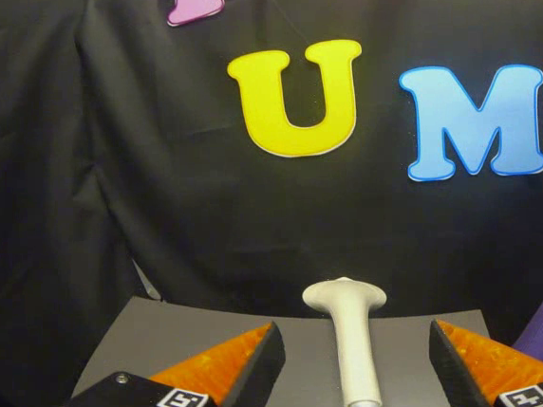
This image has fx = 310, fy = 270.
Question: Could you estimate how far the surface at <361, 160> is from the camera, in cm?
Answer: 70.1 centimeters

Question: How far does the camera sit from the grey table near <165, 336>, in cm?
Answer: 39.1 centimeters

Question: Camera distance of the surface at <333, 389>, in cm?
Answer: 26.9 centimeters

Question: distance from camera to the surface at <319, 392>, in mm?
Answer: 270 millimeters

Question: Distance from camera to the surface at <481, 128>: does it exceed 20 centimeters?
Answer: Yep

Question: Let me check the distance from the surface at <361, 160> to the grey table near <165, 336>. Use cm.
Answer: 58.4 centimeters

